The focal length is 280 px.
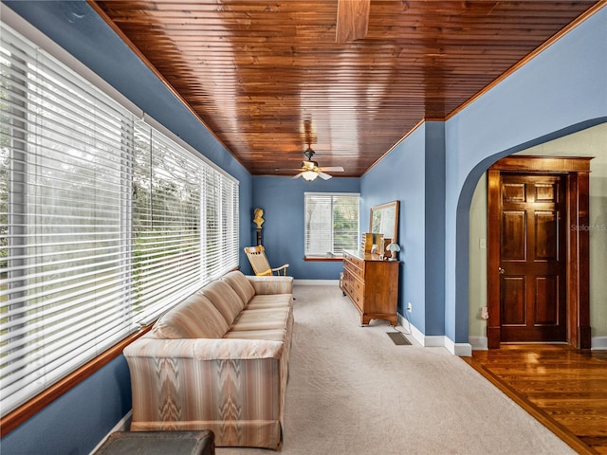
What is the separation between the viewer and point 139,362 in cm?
170

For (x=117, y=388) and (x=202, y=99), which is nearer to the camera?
(x=117, y=388)

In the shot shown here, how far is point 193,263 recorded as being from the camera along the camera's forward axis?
10.1ft

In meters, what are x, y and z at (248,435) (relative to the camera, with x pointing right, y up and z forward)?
(-0.35, -1.31, 1.75)

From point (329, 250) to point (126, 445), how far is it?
560cm

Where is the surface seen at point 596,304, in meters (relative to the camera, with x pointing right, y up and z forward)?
(3.42, -0.90, 3.25)

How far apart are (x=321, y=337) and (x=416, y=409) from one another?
1.47 meters

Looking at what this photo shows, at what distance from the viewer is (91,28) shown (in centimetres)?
154

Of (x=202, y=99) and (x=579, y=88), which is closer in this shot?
(x=579, y=88)

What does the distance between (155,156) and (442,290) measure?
325 cm

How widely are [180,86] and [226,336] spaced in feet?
7.36

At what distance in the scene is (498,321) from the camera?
3.21 metres

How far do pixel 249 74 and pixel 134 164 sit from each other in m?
1.16

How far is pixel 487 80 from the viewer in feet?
7.80

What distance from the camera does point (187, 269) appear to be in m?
2.90

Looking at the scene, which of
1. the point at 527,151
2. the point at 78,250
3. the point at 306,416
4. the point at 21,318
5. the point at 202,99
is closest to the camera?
the point at 21,318

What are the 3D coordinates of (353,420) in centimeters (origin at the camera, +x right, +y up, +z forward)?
(36, -139, 201)

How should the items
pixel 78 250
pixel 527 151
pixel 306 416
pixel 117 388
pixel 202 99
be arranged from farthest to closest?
pixel 527 151
pixel 202 99
pixel 306 416
pixel 117 388
pixel 78 250

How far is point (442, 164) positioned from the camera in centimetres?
323

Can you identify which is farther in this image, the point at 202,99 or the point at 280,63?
the point at 202,99

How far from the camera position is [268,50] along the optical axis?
1976 mm

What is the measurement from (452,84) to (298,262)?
4830mm

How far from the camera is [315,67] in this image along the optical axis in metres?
2.17
